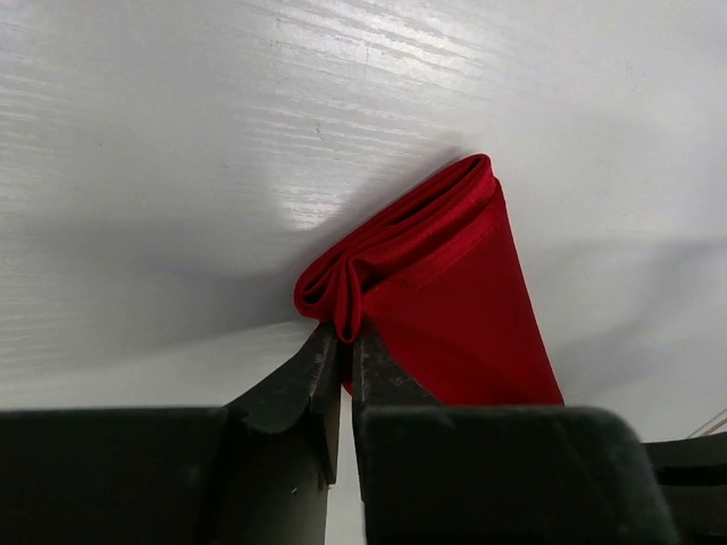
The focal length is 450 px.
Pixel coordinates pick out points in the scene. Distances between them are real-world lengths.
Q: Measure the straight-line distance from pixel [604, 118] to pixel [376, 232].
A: 104 mm.
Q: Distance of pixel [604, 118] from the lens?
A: 170 mm.
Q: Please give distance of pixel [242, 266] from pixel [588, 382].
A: 233 mm.
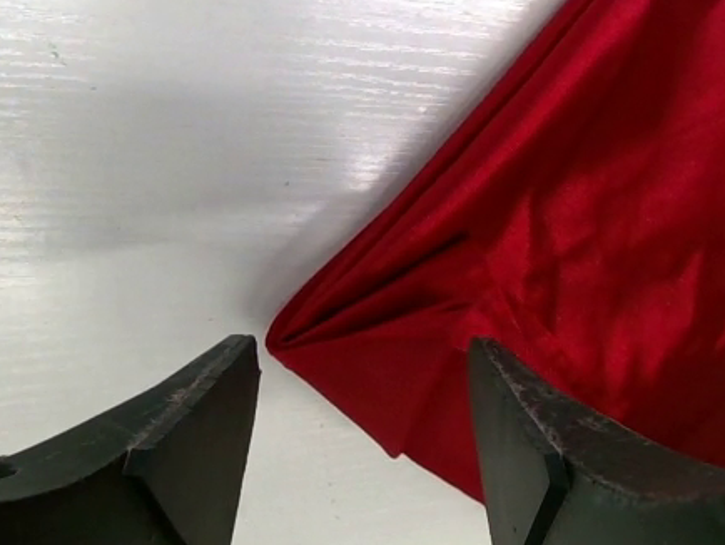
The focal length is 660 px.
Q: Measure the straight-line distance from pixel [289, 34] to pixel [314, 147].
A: 30 mm.
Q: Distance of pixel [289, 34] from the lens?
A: 164 mm.
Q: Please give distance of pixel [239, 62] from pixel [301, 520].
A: 161 mm.
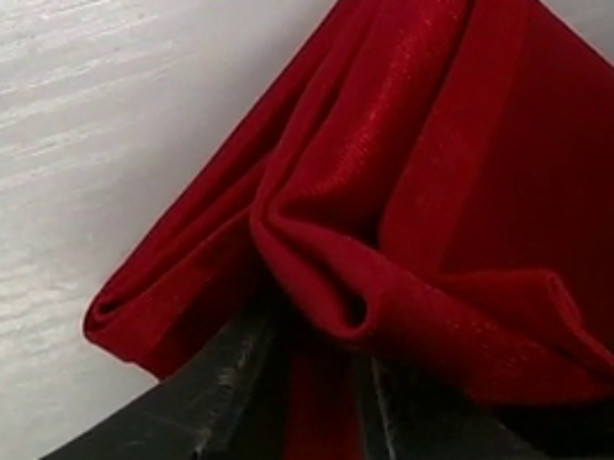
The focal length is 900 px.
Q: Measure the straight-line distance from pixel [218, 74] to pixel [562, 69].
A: 53 mm.
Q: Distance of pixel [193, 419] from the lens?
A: 93 mm.
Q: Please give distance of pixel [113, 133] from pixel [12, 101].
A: 16 mm.
